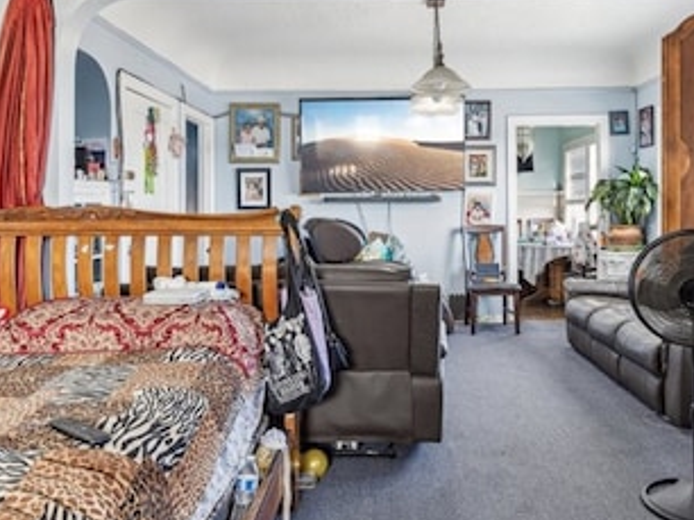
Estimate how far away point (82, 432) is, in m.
1.208
